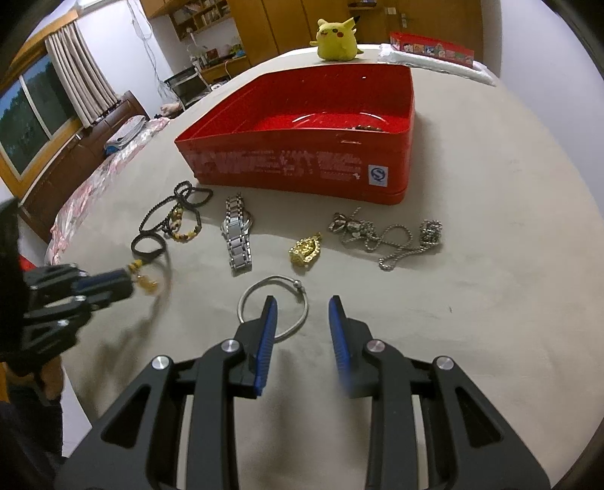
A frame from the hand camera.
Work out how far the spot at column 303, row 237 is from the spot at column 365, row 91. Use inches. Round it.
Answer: About 11 in apart.
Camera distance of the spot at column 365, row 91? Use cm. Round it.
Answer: Around 28 cm.
